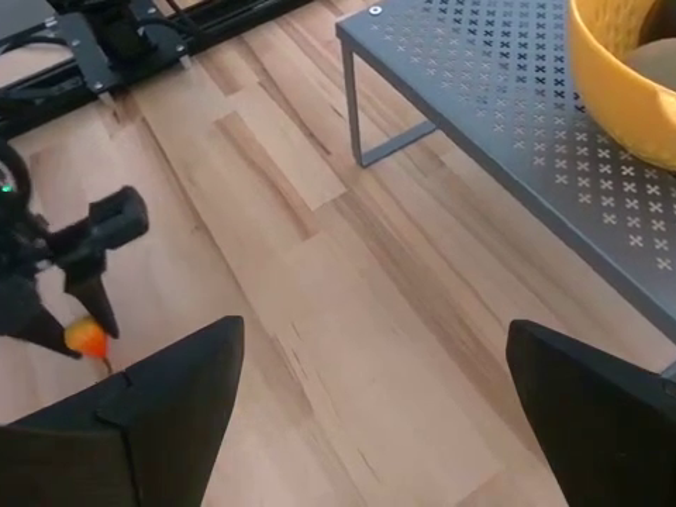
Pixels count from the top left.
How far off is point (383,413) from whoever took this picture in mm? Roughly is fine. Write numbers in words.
Three hundred thirty-eight millimetres
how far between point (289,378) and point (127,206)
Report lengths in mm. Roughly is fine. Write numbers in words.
One hundred seventy-four millimetres
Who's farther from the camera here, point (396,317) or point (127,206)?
Point (396,317)
